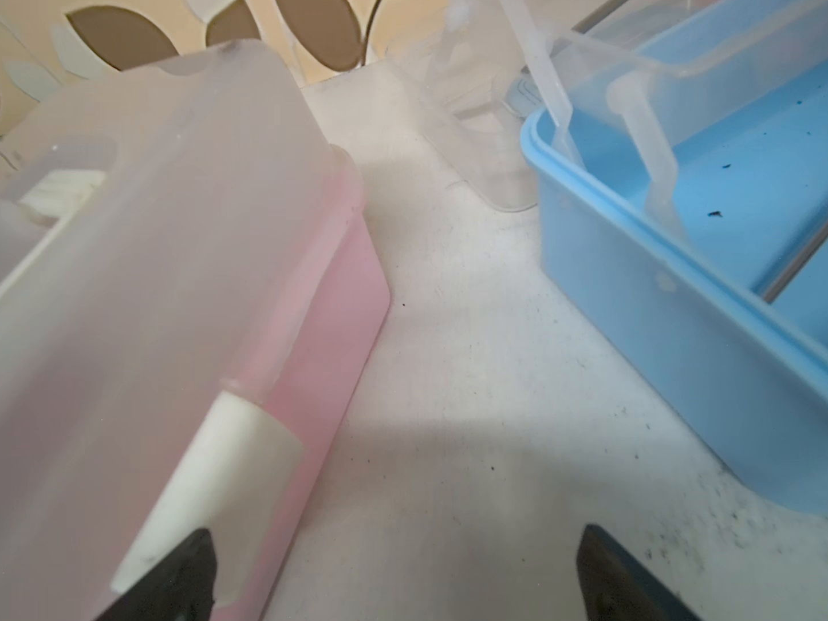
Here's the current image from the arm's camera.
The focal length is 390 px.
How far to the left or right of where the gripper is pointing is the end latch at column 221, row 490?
4.4 centimeters to the left

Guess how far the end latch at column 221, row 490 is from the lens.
10.4 centimeters

